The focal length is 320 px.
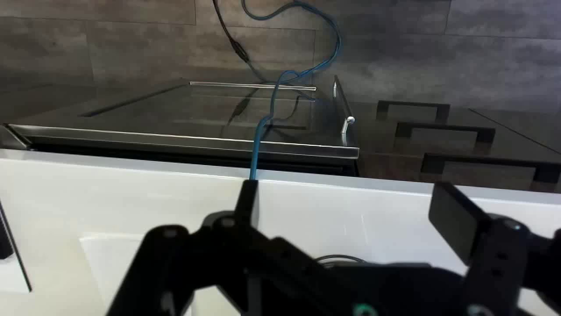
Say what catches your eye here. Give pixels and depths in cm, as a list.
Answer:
- holder (339,258): 50.1 cm

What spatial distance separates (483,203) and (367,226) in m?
0.159

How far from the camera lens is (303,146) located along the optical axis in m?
0.494

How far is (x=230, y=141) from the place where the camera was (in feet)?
1.628

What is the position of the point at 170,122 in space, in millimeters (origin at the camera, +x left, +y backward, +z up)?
(202, -578, 66)

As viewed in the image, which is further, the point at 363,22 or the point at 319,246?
the point at 363,22

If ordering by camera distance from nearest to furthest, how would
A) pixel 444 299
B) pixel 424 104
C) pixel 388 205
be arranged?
pixel 444 299 < pixel 388 205 < pixel 424 104

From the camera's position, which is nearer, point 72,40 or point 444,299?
point 444,299

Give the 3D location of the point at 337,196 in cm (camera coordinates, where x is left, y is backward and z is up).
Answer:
(-8.0, -46.8, -5.4)

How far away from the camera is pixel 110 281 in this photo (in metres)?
0.582

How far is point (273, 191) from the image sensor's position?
1.563ft

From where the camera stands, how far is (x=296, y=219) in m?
0.488

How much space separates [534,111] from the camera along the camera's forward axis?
1.232 metres

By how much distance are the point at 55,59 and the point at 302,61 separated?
104.2 centimetres

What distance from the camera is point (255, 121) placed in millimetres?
618

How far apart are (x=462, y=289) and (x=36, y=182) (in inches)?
24.67

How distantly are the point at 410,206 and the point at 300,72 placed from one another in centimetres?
91.6

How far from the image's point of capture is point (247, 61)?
1.268 meters
